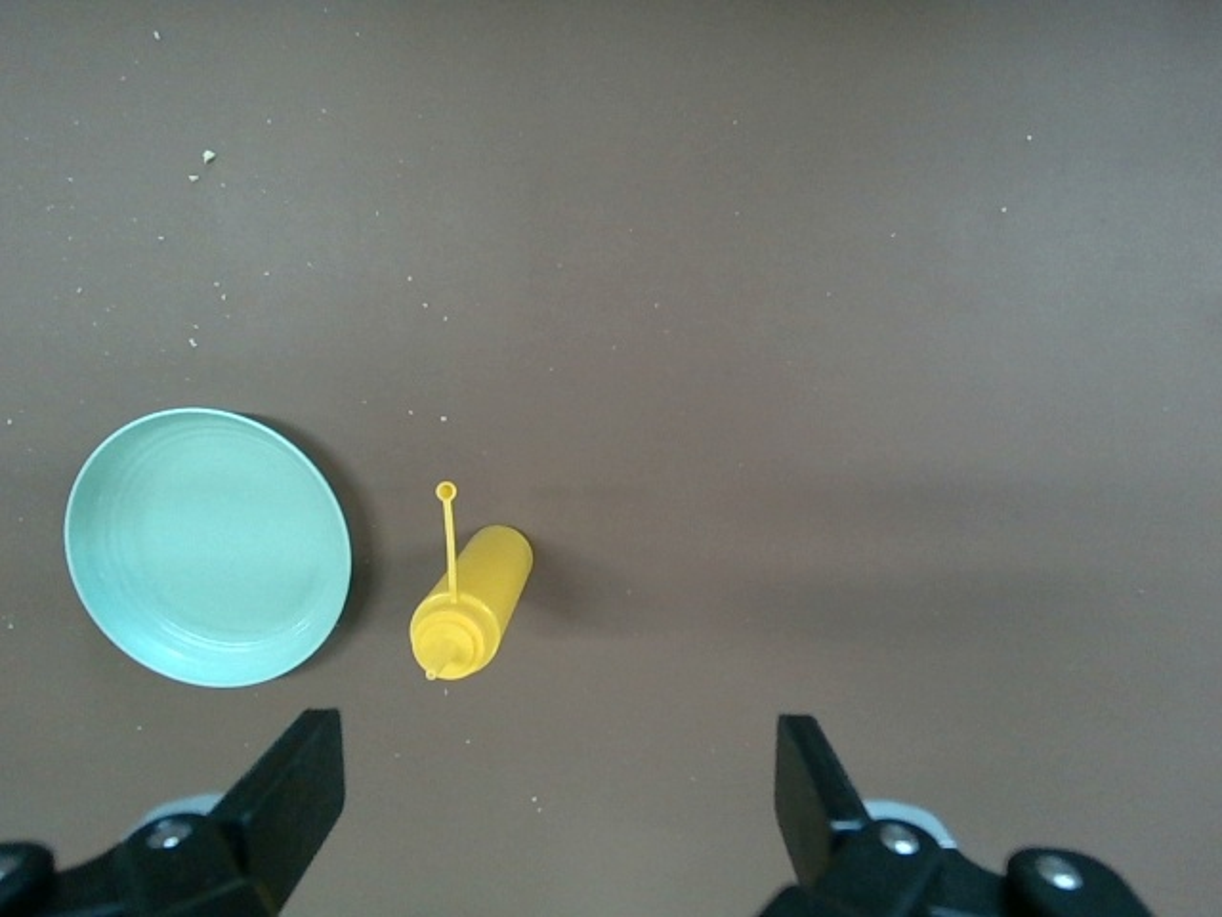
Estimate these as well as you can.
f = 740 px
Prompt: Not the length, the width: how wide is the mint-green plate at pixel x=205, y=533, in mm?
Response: ~198 millimetres.

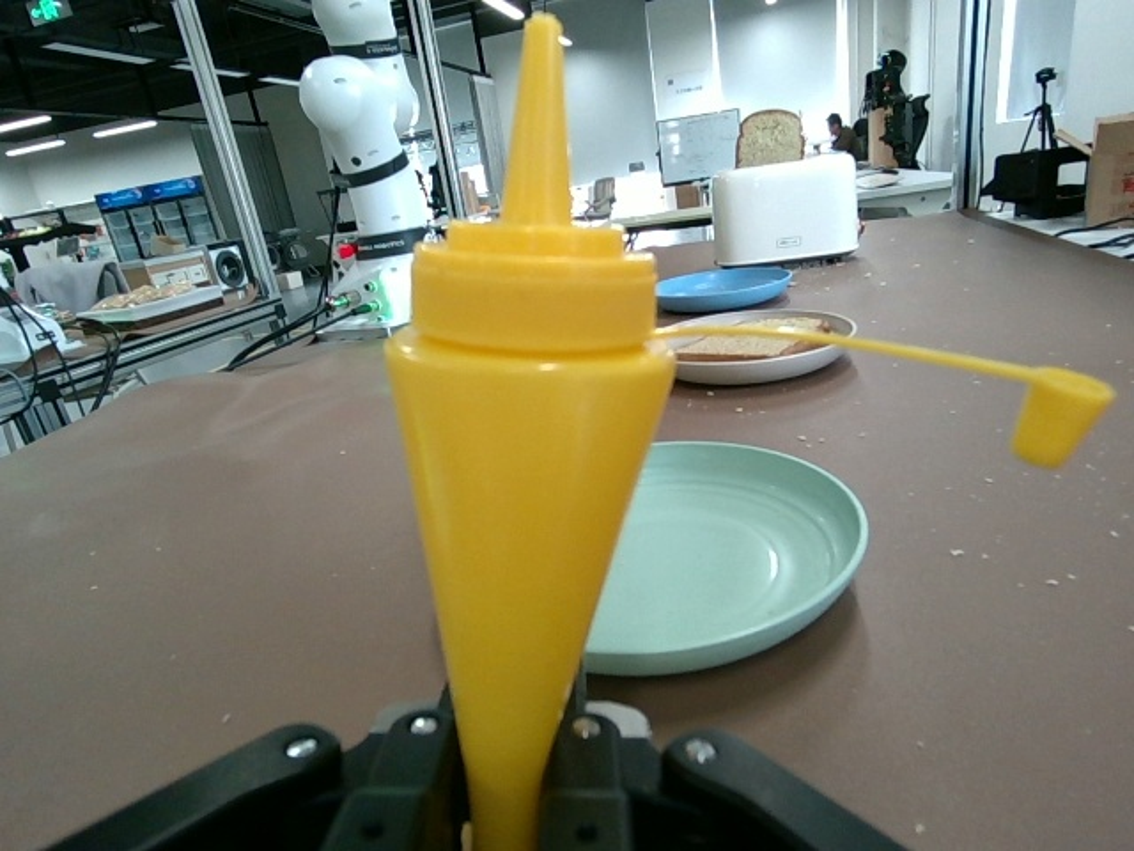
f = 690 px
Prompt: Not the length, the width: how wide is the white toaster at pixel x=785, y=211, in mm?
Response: ~151 millimetres.

